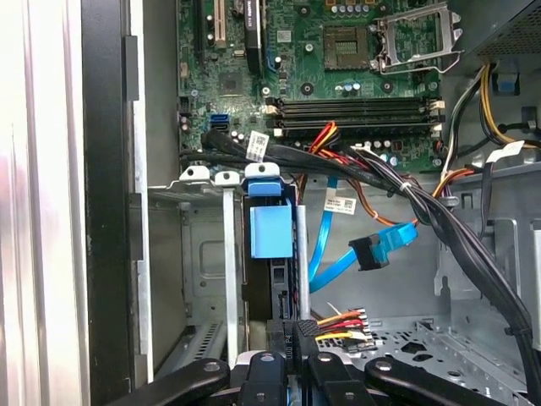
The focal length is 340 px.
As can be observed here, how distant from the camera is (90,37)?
0.154 meters

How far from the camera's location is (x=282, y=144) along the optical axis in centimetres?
30.9

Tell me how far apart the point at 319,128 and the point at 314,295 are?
0.516 feet

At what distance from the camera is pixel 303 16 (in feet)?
1.032

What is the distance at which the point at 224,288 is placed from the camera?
32.2cm

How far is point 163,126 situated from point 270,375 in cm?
21.1

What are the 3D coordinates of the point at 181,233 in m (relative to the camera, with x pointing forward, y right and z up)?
(0.322, -0.083, -0.026)

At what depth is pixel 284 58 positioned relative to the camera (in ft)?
1.028

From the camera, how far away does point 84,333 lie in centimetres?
32.7

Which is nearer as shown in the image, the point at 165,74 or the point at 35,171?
the point at 165,74

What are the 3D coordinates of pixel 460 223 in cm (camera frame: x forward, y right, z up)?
(23.1, 13.3, -1.2)

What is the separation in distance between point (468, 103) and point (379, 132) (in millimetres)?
98

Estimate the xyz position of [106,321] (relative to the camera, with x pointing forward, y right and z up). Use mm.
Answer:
(151, -73, -52)

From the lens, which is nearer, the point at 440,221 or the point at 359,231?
the point at 440,221

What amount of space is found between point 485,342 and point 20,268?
1.395 ft

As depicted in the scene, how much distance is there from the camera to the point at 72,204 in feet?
1.081

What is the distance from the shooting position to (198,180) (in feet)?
0.562

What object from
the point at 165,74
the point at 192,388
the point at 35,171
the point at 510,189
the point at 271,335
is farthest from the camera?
the point at 35,171

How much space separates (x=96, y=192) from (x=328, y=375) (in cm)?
12.4

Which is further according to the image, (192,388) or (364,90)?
(364,90)

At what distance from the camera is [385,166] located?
25.4cm

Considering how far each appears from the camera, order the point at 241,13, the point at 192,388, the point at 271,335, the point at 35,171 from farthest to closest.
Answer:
the point at 35,171 → the point at 241,13 → the point at 271,335 → the point at 192,388

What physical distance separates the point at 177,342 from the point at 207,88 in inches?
8.85
